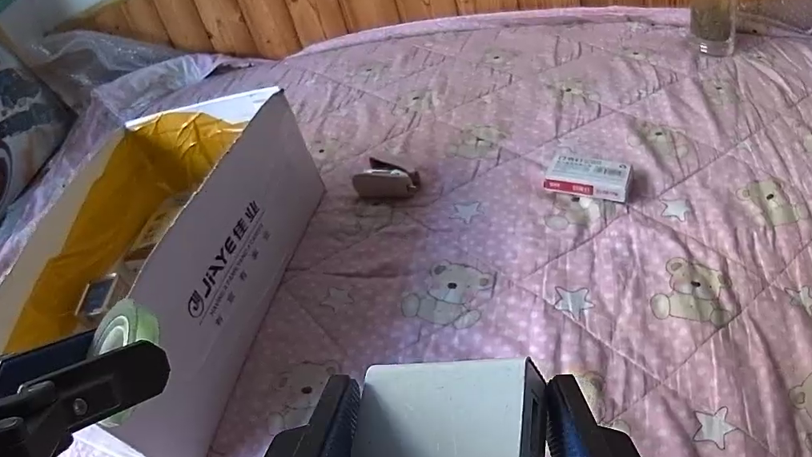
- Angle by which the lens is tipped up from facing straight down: 48 degrees
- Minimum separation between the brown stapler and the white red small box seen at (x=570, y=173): 0.110 m
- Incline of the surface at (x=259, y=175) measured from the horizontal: 89 degrees
